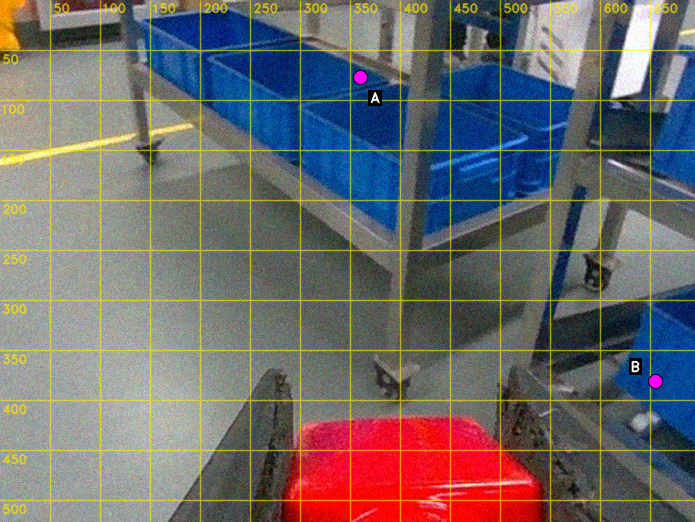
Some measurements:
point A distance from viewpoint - 1.8 m.
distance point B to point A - 1.1 m.
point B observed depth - 1.1 m.
